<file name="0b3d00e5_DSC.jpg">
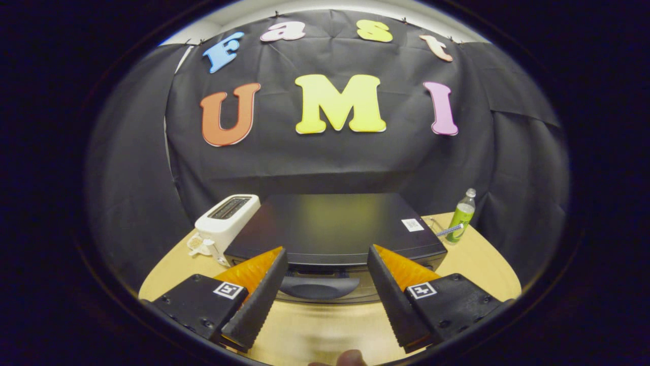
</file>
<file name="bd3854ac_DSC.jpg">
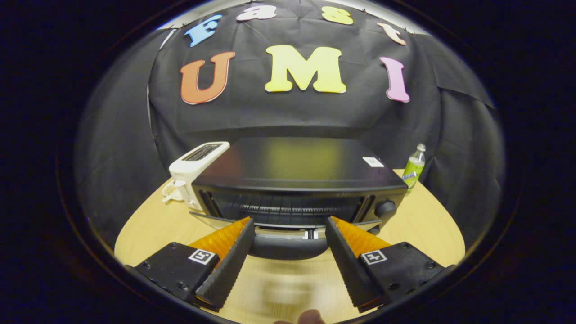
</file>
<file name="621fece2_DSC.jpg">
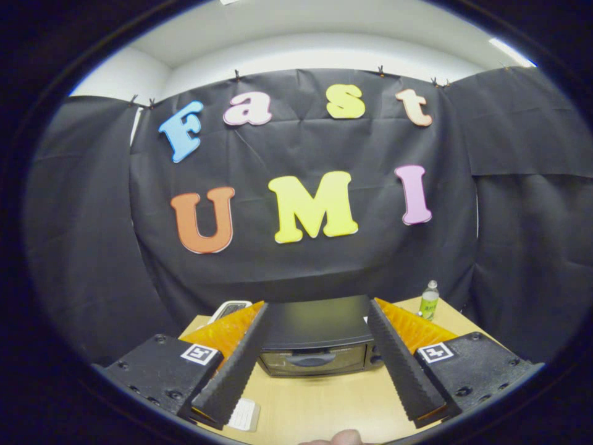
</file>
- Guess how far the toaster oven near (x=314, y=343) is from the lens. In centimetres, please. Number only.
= 36.2
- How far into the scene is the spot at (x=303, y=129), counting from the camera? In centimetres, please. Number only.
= 83.2
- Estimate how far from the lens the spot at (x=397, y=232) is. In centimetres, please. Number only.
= 80.1
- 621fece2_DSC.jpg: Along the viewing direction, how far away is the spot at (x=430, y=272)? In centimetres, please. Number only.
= 81.9
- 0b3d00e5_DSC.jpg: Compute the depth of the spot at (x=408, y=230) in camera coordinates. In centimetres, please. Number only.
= 22.7
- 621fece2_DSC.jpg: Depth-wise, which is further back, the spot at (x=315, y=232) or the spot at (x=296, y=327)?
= spot at (x=315, y=232)
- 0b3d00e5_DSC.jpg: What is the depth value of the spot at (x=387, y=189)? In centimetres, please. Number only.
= 63.4
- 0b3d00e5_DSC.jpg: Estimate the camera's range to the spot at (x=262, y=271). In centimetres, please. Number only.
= 9.8
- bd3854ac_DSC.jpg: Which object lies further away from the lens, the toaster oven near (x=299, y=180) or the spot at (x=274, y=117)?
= spot at (x=274, y=117)
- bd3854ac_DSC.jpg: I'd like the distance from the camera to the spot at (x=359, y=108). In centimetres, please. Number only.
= 54.7
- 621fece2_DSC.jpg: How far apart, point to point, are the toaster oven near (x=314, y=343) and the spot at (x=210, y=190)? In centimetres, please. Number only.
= 77.4
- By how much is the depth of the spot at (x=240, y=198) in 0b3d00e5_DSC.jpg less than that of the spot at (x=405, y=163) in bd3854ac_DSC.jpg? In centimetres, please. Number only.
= 24.3
